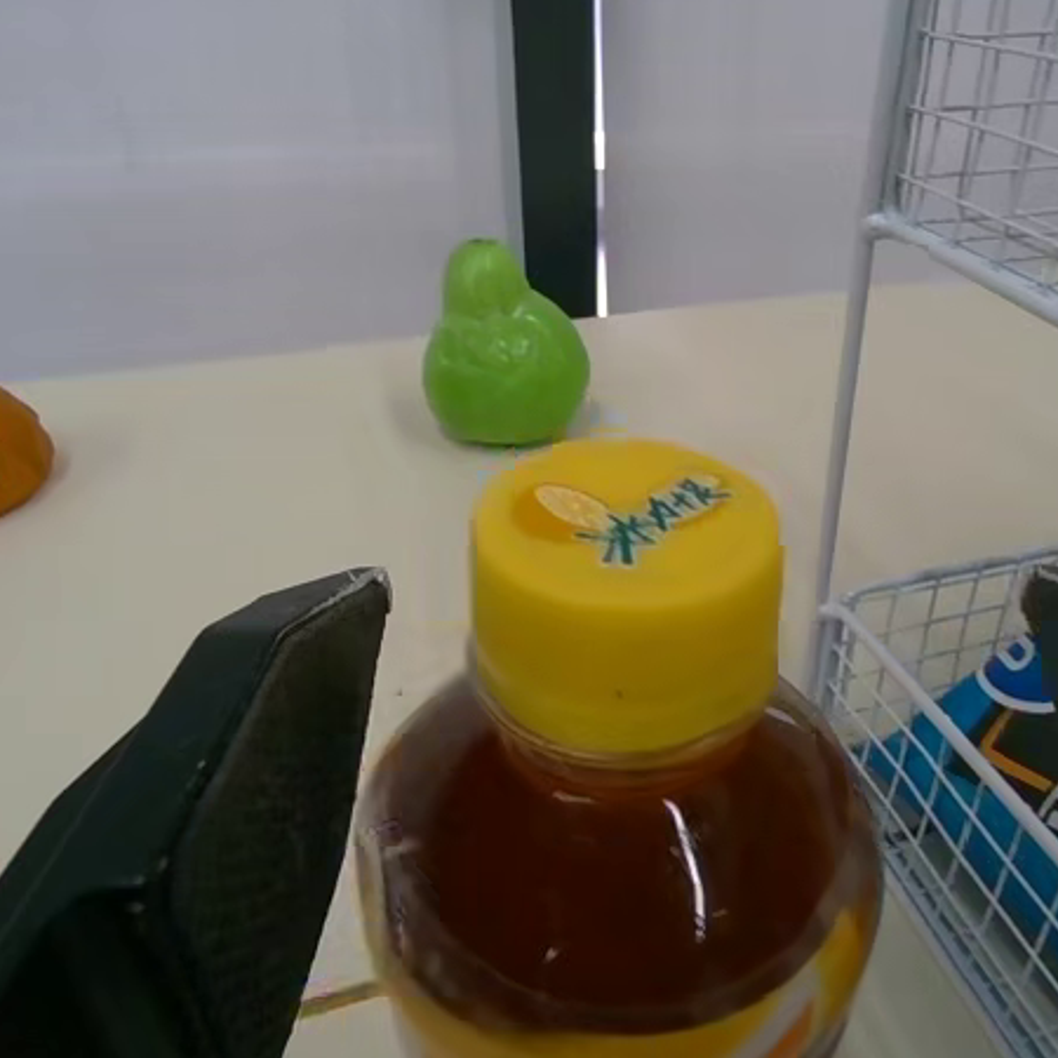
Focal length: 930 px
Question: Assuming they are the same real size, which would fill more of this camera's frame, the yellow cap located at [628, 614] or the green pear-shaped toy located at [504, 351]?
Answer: The yellow cap.

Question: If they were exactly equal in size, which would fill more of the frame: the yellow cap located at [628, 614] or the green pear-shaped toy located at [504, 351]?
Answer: The yellow cap.

